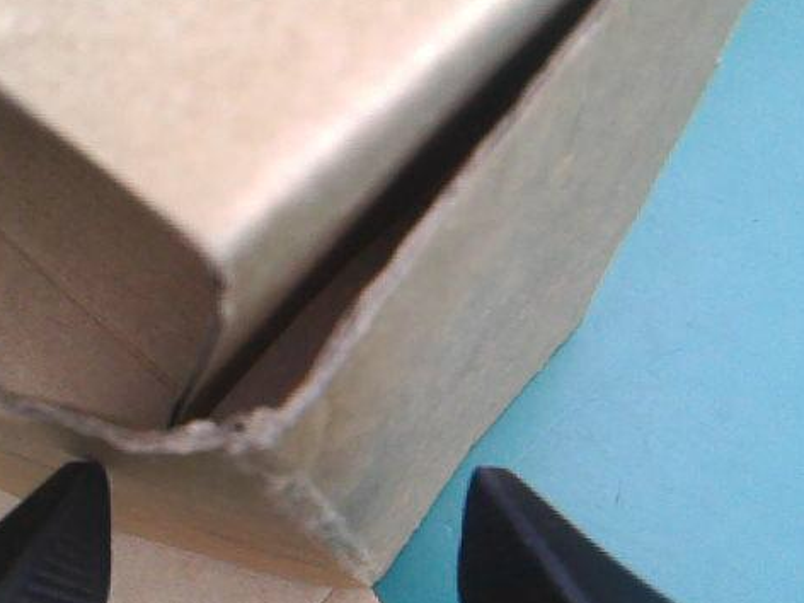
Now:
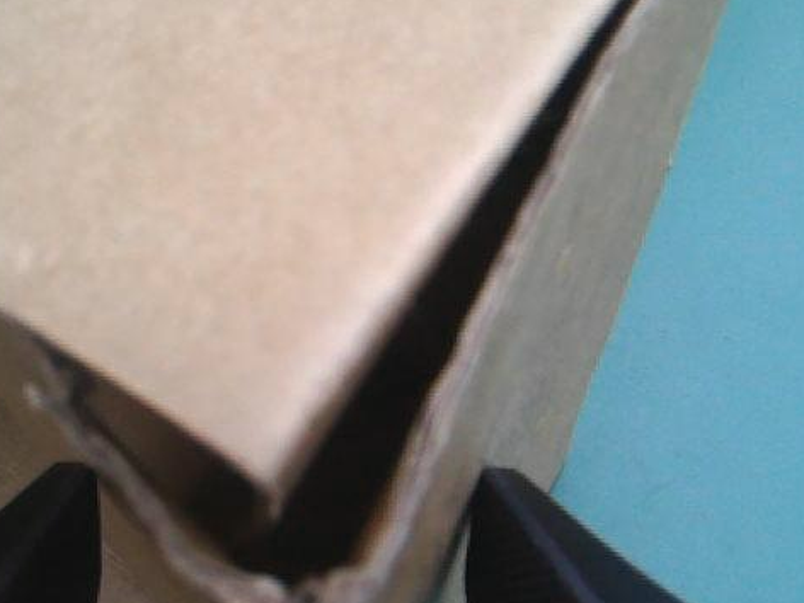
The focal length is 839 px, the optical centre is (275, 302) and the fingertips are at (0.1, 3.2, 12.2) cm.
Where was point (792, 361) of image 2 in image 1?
out of view
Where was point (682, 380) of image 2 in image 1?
[709, 257]
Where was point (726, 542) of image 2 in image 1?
[723, 409]
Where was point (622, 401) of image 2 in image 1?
[646, 271]
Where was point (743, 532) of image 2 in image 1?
[740, 402]
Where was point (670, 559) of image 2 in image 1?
[663, 419]
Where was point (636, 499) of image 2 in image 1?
[643, 361]
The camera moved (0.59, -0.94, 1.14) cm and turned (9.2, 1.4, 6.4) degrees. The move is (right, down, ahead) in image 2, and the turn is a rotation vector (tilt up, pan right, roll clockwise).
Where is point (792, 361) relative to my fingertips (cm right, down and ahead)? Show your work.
In image 1: out of view, so can't triangulate
Depth by eye ≈ 24.3 cm
Right of the camera ≈ 14.8 cm
Down from the camera ≈ 1.7 cm
Offset = (right, down, depth) - fingertips = (14.8, 1.7, 24.3) - (0.1, 3.2, 12.2) = (14.7, -1.5, 12.1) cm
If I closed now, would that point be between the fingertips? no
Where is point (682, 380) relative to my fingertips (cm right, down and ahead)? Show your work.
In image 1: (709, 257)
Lens distortion: small
Corrected for the turn = (709, 257) rotated by (-9.2, -1.4, -6.4) degrees = (683, 345)
Disparity in y = 345 - 380 = -35 px
Pixels from centre = 345 - 302 = 43 px
Depth = (focal length · move down - pixels from centre · move ahead) / disparity = (839 · (-0.94) - 43 · 1.14) / (-35) = (-788.66 - 49.02) / (-35) = -837.68 / (-35) = 23.9 cm
Right of the camera ≈ 11.4 cm
Down from the camera ≈ 2.2 cm
Offset = (right, down, depth) - fingertips = (11.4, 2.2, 23.9) - (0.1, 3.2, 12.2) = (11.3, -1.0, 11.7) cm
If I closed now, would that point be between the fingertips? no
